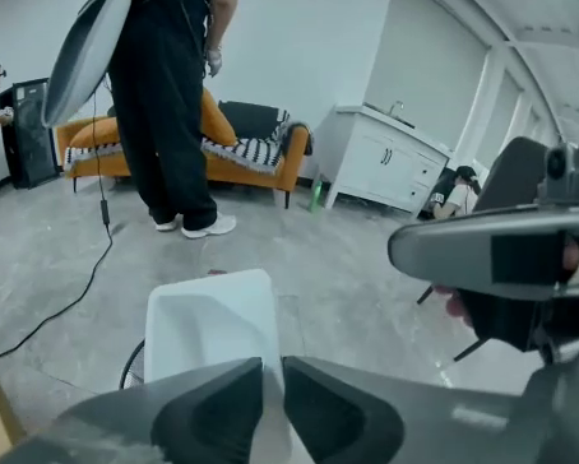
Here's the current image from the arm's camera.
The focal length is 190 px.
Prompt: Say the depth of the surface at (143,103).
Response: Approximately 47.0 cm.

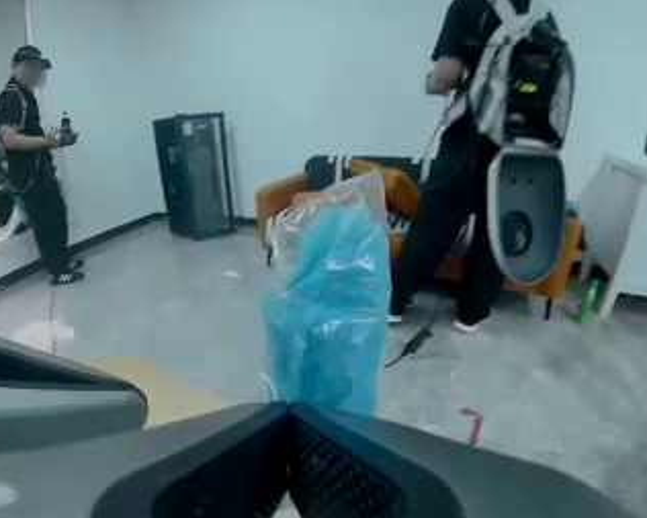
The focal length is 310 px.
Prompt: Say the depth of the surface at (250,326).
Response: Approximately 142.0 cm.

